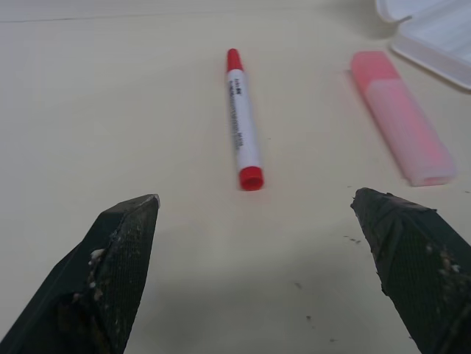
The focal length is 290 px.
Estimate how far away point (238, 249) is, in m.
0.128
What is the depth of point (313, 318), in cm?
10.3
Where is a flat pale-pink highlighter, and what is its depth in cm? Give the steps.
Position in the image: (399, 125)
Edge pixels: (380, 132), (419, 107)
Size in the image = √((419 − 380)² + (132 − 107)²) = 46 px
Actual size ≈ 3.0 cm
Depth = focal length × actual size / size in the image = 290 × 3.0 / 46 = 18.9 cm
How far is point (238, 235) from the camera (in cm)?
13.3
